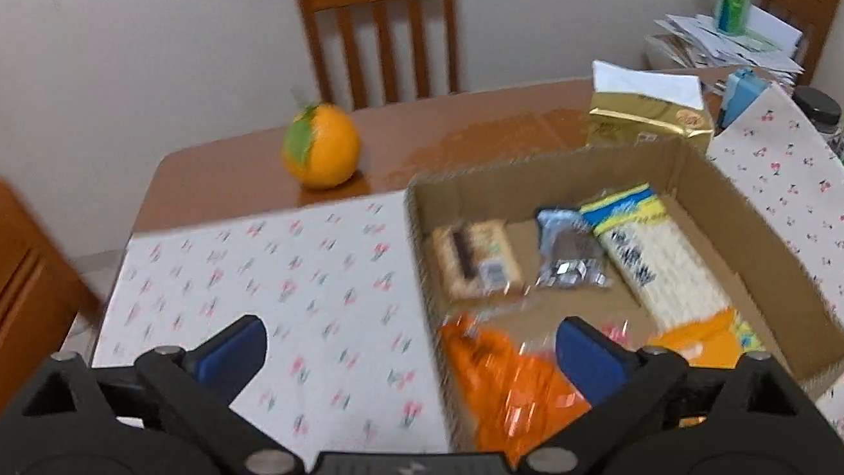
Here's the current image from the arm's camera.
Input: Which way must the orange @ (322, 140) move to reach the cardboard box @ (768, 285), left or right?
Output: right
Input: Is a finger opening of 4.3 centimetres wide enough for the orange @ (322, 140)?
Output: Nope
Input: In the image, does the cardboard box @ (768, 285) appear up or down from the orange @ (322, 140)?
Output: down
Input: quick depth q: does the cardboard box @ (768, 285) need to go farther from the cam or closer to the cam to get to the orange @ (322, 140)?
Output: farther
